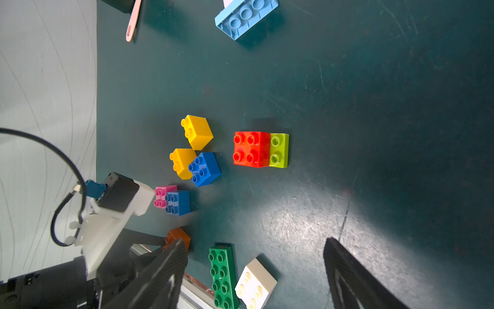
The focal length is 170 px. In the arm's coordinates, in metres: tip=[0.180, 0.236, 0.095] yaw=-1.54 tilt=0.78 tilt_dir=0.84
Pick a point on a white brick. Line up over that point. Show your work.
White brick: pixel (256, 286)
Where the gripper would land: (303, 213)
Error right in the image ~ -0.042 m
Error up in the image ~ -0.072 m
Image right, in the arm's axes = (cos(yaw), sin(yaw)) = (cos(-1.54), sin(-1.54)) = (0.031, -1.000)
Image up, in the arm's axes = (-sin(yaw), cos(yaw)) = (1.000, 0.031)
Move = error right * image right + error up * image up = -0.042 * (0.031, -1.000) + (-0.072) * (1.000, 0.031) = (-0.073, 0.040) m
Target = tip + move = (0.180, 0.236) + (-0.073, 0.040) = (0.107, 0.276) m
Length of the move = sqrt((-0.073)**2 + 0.040**2) = 0.083 m
Lined up before the move (within 0.02 m)? 0.083 >= 0.02, so no
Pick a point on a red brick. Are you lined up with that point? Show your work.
Red brick: pixel (251, 148)
Where the gripper would land: (303, 213)
Error right in the image ~ -0.045 m
Error up in the image ~ 0.057 m
Image right, in the arm's axes = (cos(yaw), sin(yaw)) = (cos(-1.54), sin(-1.54)) = (0.031, -1.000)
Image up, in the arm's axes = (-sin(yaw), cos(yaw)) = (1.000, 0.031)
Move = error right * image right + error up * image up = -0.045 * (0.031, -1.000) + 0.057 * (1.000, 0.031) = (0.056, 0.047) m
Target = tip + move = (0.180, 0.236) + (0.056, 0.047) = (0.236, 0.283) m
Length of the move = sqrt(0.056**2 + 0.047**2) = 0.073 m
Lined up (within 0.02 m)? 0.073 >= 0.02, so no
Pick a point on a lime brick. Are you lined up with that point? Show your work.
Lime brick: pixel (279, 149)
Where the gripper would land: (303, 213)
Error right in the image ~ -0.021 m
Error up in the image ~ 0.057 m
Image right, in the arm's axes = (cos(yaw), sin(yaw)) = (cos(-1.54), sin(-1.54)) = (0.031, -1.000)
Image up, in the arm's axes = (-sin(yaw), cos(yaw)) = (1.000, 0.031)
Move = error right * image right + error up * image up = -0.021 * (0.031, -1.000) + 0.057 * (1.000, 0.031) = (0.056, 0.023) m
Target = tip + move = (0.180, 0.236) + (0.056, 0.023) = (0.236, 0.259) m
Length of the move = sqrt(0.056**2 + 0.023**2) = 0.061 m
Lined up (within 0.02 m)? 0.061 >= 0.02, so no
